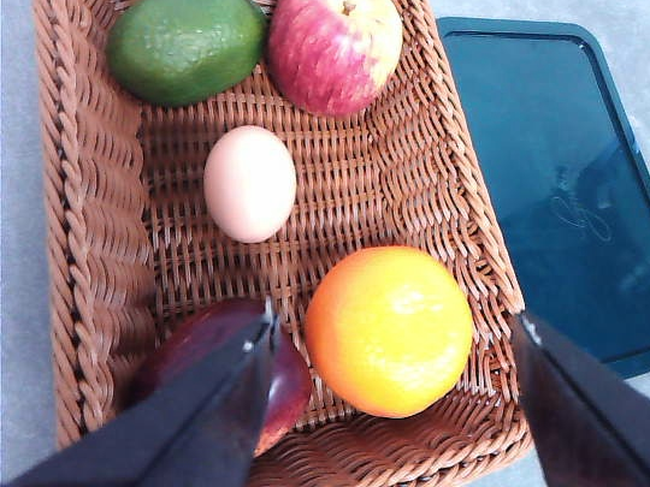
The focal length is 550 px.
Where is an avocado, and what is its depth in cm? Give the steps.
Location: (188, 41)
Endpoints: (115, 75), (260, 8)
Apparent span = √((260 − 115)² + (75 − 8)²) = 160 px
Real span ≈ 8.0 cm
Depth = focal length × real span / apparent span = 550 × 8.0 / 160 = 27.5 cm
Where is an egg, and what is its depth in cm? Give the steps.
Location: (249, 177)
Endpoints: (249, 126), (249, 242)
Apparent span = 242 − 126 = 116 px
Real span ≈ 5.8 cm
Depth = focal length × real span / apparent span = 550 × 5.8 / 116 = 27.5 cm
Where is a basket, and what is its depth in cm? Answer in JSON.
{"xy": [389, 174], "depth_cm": 32.7}
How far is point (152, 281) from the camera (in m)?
0.260
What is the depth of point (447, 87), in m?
0.311
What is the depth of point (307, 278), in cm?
29.6
